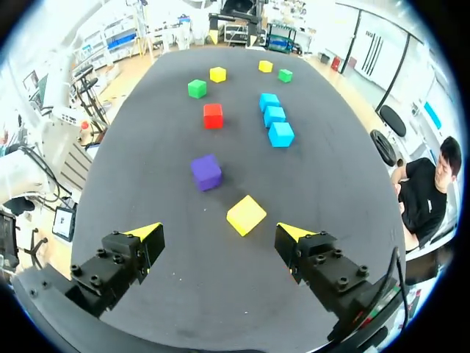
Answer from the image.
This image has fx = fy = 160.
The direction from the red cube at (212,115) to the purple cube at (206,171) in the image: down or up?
Down
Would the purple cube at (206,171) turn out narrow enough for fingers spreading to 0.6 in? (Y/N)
N
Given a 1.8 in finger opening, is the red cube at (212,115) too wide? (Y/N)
N
